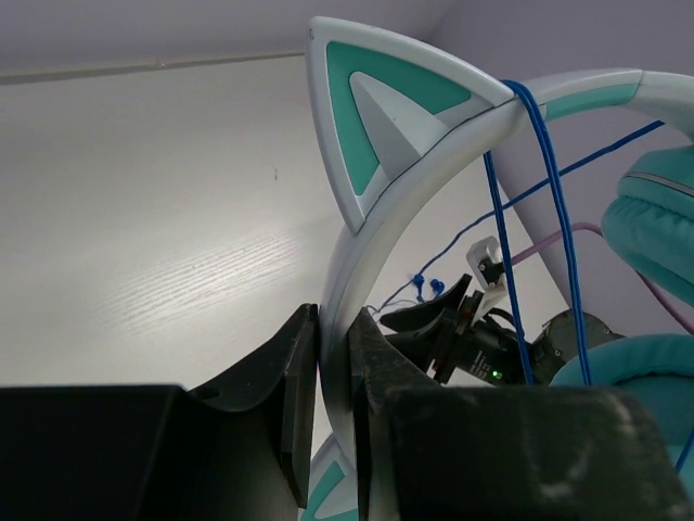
distance point column 253, row 101 and the ear cups near column 657, row 233
A: 612 millimetres B: 1207 millimetres C: 310 millimetres
Answer: A
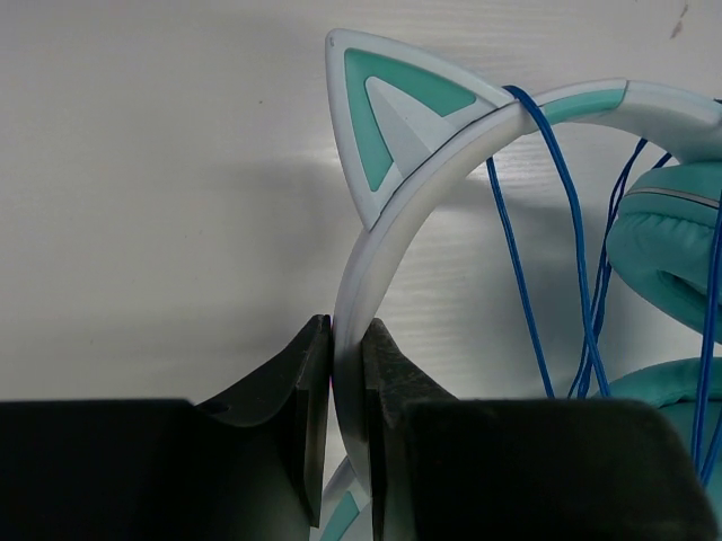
distance the pale headband near column 423, row 186 and point column 490, row 203
A: 30 millimetres B: 55 millimetres C: 16 millimetres D: 100 millimetres
Answer: D
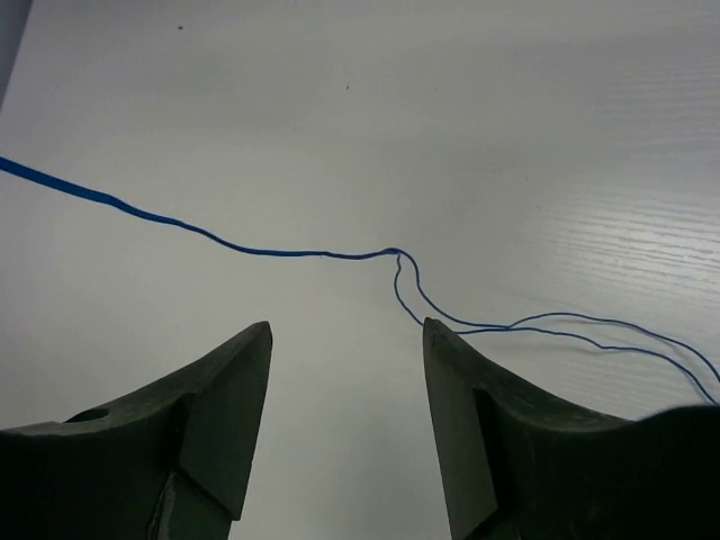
distance point column 453, row 352 and point column 630, row 386
A: 723 millimetres B: 73 millimetres C: 336 millimetres D: 156 millimetres
Answer: D
